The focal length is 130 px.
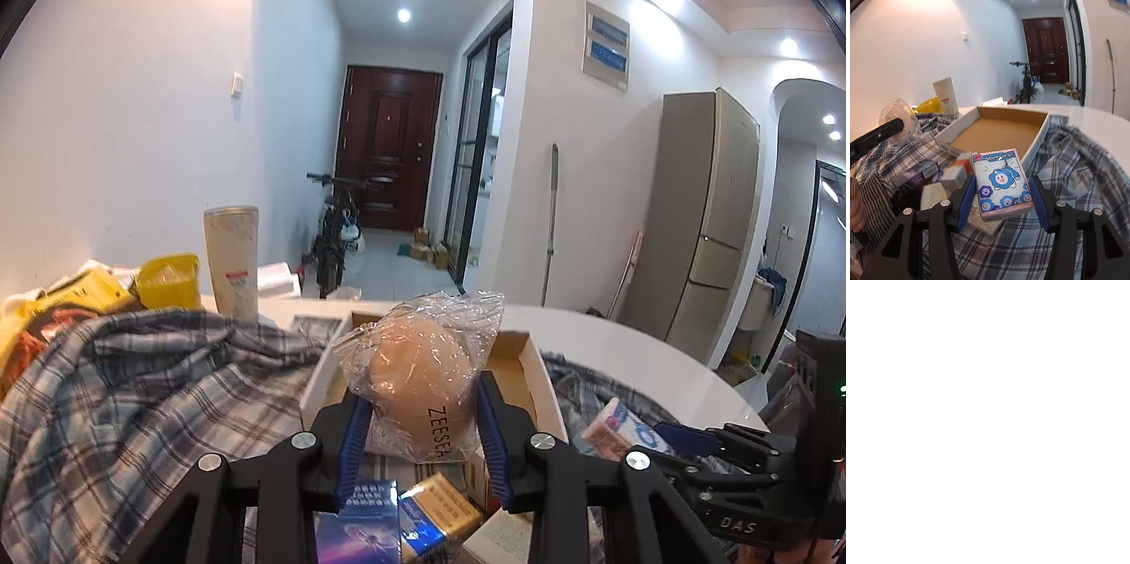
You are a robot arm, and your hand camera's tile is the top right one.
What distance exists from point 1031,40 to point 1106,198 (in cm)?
422.0

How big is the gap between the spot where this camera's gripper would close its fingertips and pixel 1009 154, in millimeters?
28

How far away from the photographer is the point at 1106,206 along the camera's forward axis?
11.9cm

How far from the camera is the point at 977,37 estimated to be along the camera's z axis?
4.142ft

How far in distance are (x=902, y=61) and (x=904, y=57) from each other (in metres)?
0.034

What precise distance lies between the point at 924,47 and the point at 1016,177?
3.681 feet

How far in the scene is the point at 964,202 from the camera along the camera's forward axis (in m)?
0.081

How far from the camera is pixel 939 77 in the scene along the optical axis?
37.82 inches

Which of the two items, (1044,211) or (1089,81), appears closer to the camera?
(1044,211)

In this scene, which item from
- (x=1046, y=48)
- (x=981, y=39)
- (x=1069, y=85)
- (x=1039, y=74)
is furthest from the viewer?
(x=1039, y=74)

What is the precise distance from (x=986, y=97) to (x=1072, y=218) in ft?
5.606

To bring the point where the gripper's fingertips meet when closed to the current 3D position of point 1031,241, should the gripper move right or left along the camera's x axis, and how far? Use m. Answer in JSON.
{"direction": "right", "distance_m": 0.037}

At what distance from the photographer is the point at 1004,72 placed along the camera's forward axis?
2017 millimetres

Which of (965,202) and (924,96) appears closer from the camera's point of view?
(965,202)

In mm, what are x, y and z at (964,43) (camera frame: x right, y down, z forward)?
(-290, -1014, 1108)

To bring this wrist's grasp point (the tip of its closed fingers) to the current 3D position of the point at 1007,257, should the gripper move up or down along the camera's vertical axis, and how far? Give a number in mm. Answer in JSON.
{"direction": "down", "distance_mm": 104}

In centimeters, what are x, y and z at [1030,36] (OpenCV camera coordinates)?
(109.5, -303.5, 285.3)

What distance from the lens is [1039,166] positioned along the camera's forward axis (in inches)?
9.11

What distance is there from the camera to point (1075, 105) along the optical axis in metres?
2.080

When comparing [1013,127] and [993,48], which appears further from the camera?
[993,48]

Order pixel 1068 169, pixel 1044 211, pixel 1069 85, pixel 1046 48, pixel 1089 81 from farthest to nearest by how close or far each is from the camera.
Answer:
1. pixel 1046 48
2. pixel 1069 85
3. pixel 1089 81
4. pixel 1068 169
5. pixel 1044 211

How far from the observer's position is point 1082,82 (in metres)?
1.789

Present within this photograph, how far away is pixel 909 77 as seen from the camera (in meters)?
0.723

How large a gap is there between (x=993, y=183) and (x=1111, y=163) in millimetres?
199

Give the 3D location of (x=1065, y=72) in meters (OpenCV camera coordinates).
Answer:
(2.160, -2.006, 3.044)

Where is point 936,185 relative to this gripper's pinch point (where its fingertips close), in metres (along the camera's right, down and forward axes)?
(-0.093, 0.026, 0.051)

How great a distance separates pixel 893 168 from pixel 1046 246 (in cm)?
42.8
